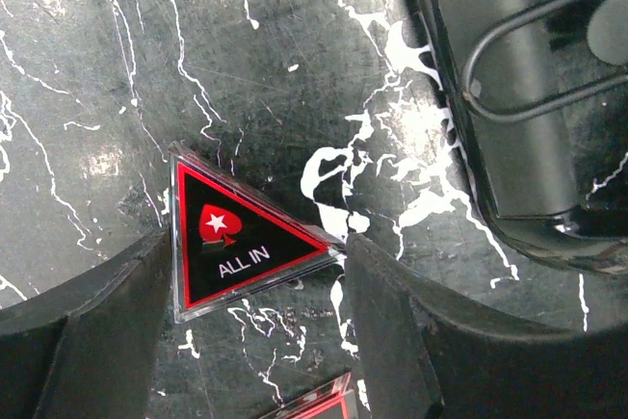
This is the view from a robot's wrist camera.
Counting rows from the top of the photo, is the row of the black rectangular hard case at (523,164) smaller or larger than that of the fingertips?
smaller

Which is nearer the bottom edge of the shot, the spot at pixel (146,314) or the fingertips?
the spot at pixel (146,314)

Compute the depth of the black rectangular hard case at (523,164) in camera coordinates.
approximately 11.7 cm

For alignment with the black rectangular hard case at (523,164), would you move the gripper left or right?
right

